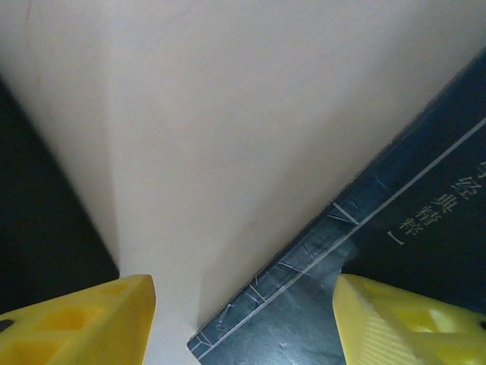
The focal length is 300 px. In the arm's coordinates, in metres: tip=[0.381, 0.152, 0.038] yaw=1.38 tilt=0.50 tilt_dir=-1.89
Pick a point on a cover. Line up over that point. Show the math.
Cover: at (395, 250)
Spot straight below the gripper: (267, 260)
Gap right in the image ≈ 0.038 m
Gap up in the image ≈ 0.018 m
Image right, in the arm's axes = (cos(yaw), sin(yaw)) = (cos(1.38), sin(1.38)) = (0.190, 0.982)
Image up, in the arm's axes = (-sin(yaw), cos(yaw)) = (-0.982, 0.190)
Move = gap right · image right + gap up · image up = 0.038 · (0.190, 0.982) + 0.018 · (-0.982, 0.190) = (-0.010, 0.041) m
Goal = tip + move = (0.381, 0.152) + (-0.010, 0.041) = (0.371, 0.193) m
Distance to move = √((-0.010)² + 0.041²) = 0.042 m
Lined up before the move (within 0.02 m)? 0.042 ≥ 0.02, so no
